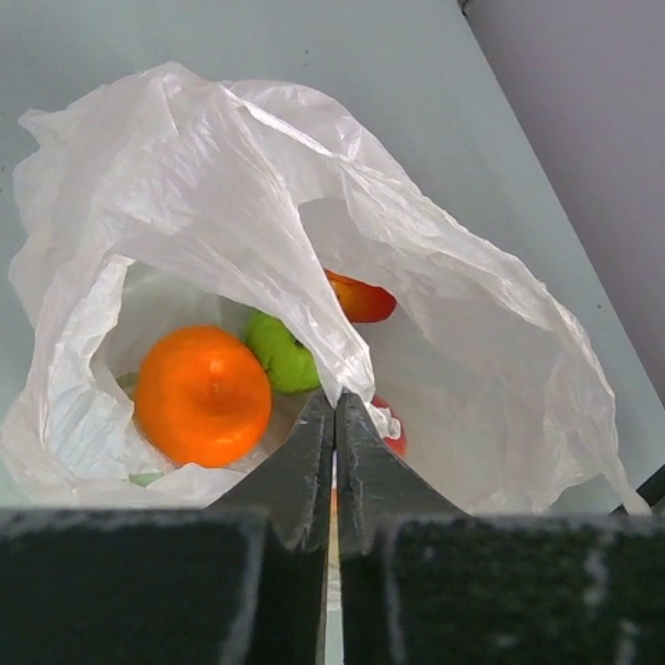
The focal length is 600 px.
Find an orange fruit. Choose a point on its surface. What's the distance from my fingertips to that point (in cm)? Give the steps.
Where the fingertips would meet: pixel (337, 409), depth ≈ 14.9 cm
Orange fruit: pixel (202, 398), depth ≈ 33.9 cm
Forward = object depth − fingertip depth = 33.9 − 14.9 = 19.0 cm
Right of the fingertips ≈ -7.8 cm
Down from the fingertips ≈ 1.8 cm
Total distance = √(forward² + right² + down²) = √(19.0² + (-7.8)² + 1.8²) = 20.6 cm
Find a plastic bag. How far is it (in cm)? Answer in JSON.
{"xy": [178, 183], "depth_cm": 17.1}
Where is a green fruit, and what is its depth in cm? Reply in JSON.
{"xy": [284, 356], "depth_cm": 37.7}
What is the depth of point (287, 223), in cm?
15.7
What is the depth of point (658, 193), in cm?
74.6
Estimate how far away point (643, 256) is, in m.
0.775
